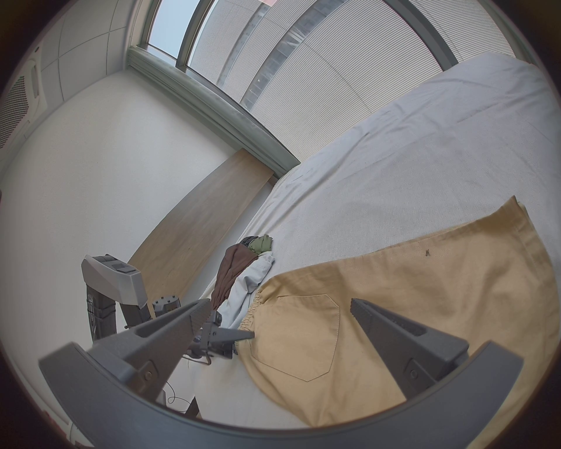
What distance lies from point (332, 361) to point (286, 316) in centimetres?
11.4

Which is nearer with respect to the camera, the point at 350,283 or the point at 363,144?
the point at 350,283

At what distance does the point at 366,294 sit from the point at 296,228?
344 millimetres

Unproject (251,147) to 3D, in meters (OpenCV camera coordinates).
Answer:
(-0.260, -0.692, 1.252)

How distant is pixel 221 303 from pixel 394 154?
0.67 metres

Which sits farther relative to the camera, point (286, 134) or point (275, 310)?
point (286, 134)

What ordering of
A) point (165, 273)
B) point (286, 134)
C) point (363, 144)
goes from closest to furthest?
point (363, 144)
point (165, 273)
point (286, 134)

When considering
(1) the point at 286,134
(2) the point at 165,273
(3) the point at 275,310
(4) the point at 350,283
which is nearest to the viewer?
(4) the point at 350,283

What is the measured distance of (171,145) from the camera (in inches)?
39.67

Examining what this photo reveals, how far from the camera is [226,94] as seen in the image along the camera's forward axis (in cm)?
109.6

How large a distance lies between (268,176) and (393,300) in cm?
137.0

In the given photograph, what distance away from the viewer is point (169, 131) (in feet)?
3.33

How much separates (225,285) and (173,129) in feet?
4.68

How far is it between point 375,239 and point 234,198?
41.84 inches

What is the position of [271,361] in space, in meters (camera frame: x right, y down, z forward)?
(-0.012, 0.194, 0.171)

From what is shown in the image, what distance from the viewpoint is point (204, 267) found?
0.89 m

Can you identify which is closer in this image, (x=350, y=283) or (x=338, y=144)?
(x=350, y=283)

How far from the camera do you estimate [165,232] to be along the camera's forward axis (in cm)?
81.1

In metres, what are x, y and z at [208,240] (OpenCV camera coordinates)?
(-0.474, 0.101, 0.938)

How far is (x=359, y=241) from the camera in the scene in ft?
0.83

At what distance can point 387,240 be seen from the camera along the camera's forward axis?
206 millimetres

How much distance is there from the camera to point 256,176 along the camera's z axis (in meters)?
1.30

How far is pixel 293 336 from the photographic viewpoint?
19.1 cm
